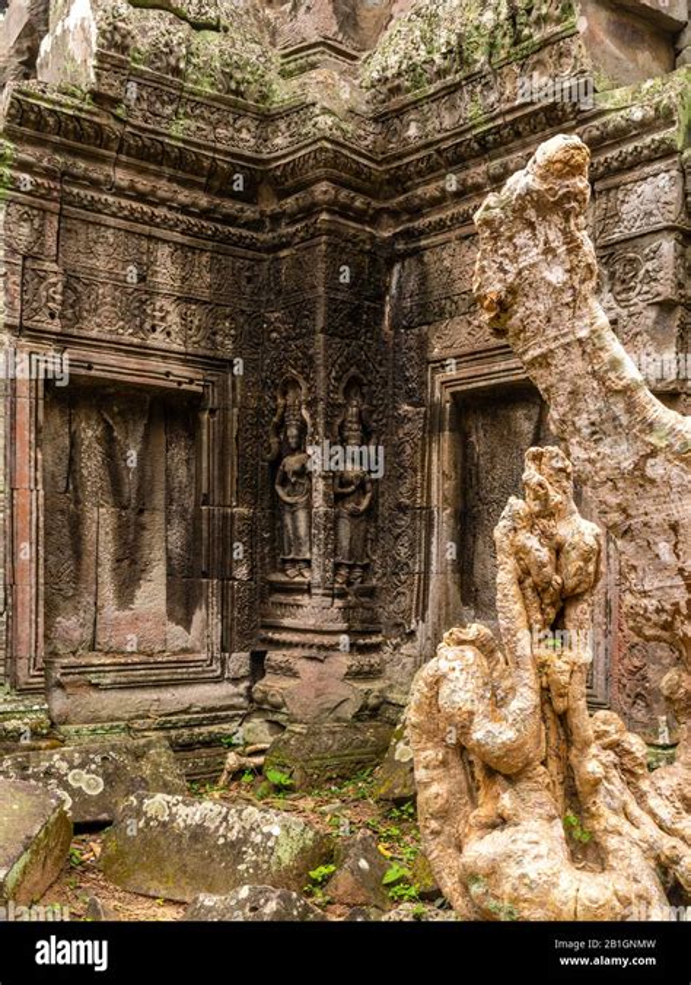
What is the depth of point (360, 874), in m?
4.16
